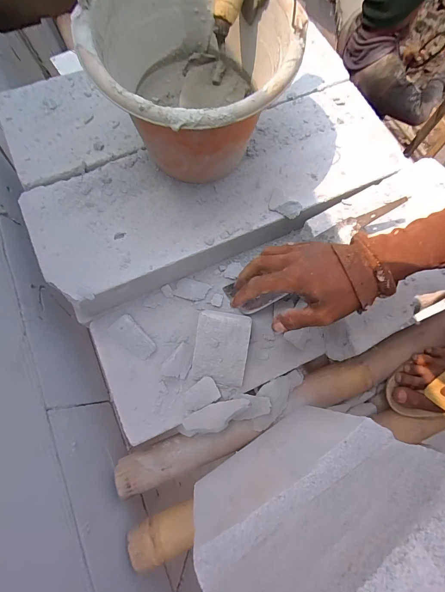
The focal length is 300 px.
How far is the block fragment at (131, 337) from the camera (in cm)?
45.1
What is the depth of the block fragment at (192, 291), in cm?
47.9
